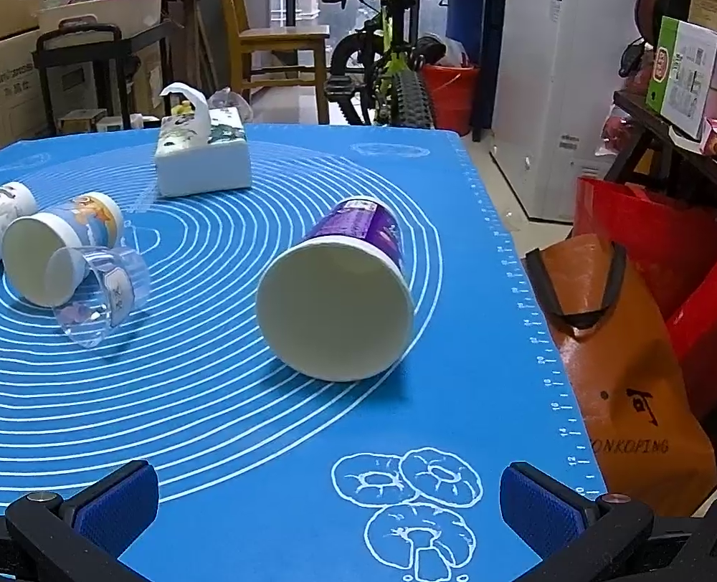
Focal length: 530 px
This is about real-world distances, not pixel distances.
straight-line distance the spot at x=546, y=368 to the spot at x=675, y=153 - 102.3 cm
the spot at x=404, y=472–the spot at x=584, y=563 distance - 18.1 cm
the spot at x=404, y=472 depth (from camera) - 24.2 cm
the spot at x=497, y=559 camera distance - 20.3 cm
